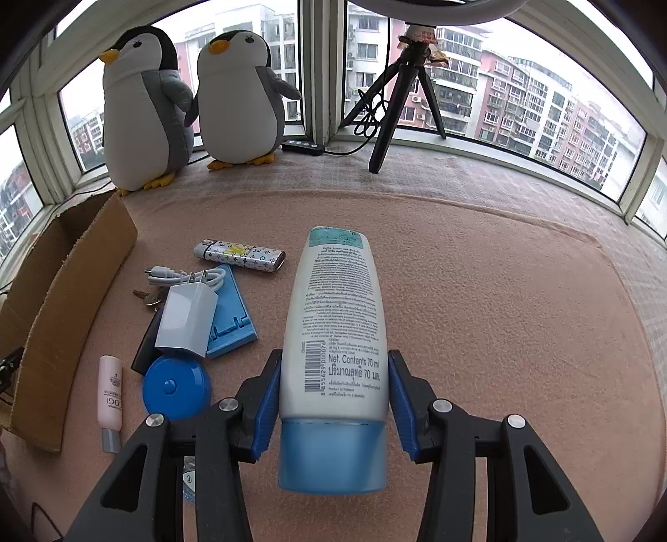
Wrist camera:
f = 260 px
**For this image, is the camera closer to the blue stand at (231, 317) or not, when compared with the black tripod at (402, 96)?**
Yes

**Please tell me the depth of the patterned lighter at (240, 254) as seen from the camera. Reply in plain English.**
The camera is separated from the patterned lighter at (240, 254) by 19.4 cm.

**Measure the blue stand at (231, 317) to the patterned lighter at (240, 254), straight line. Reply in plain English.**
distance from the blue stand at (231, 317) to the patterned lighter at (240, 254) is roughly 5.4 cm

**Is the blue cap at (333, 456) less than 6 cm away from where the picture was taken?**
No

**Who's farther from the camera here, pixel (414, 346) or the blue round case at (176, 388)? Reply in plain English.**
Of pixel (414, 346) and the blue round case at (176, 388), the more distant from the viewpoint is pixel (414, 346).

